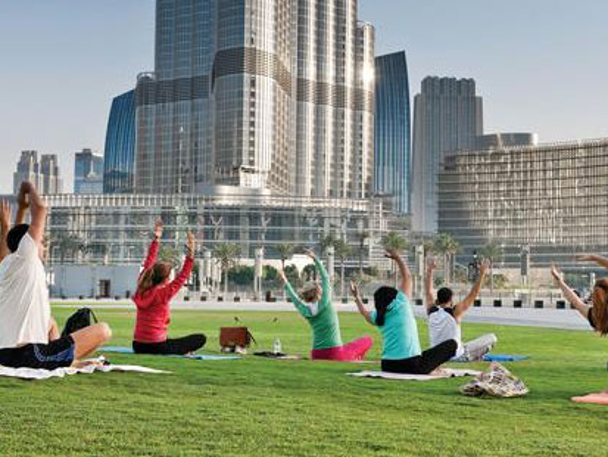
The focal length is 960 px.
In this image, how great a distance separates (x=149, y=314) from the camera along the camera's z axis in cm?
1686

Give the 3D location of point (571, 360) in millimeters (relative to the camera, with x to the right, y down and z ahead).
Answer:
(5777, 2842, 20855)

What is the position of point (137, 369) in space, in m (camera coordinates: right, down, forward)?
(-2.34, 1.98, 13.48)

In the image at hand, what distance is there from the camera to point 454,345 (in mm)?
14409

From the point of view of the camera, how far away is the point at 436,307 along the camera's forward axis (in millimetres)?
16684

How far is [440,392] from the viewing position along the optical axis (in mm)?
12455

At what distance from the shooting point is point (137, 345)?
17138mm

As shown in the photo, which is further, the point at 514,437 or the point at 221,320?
the point at 221,320

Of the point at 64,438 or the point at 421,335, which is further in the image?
the point at 421,335

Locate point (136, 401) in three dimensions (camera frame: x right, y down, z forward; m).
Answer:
(-1.86, 1.91, 10.62)

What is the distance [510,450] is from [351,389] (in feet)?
13.0

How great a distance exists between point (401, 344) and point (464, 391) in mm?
2048

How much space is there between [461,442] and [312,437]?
137 cm

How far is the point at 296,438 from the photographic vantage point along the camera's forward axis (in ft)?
28.8

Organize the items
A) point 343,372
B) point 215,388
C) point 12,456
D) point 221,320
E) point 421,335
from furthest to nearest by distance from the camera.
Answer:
point 221,320 > point 421,335 > point 343,372 > point 215,388 > point 12,456

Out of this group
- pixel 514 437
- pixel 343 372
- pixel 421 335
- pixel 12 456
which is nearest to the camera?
pixel 12 456

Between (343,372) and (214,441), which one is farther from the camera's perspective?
(343,372)

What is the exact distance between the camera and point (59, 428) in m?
8.81

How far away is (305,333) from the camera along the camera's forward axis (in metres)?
32.2

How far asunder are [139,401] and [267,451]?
288 cm

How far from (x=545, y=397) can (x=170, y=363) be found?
5.94 m

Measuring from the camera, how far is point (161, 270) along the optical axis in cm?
1582

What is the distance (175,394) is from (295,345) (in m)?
13.8
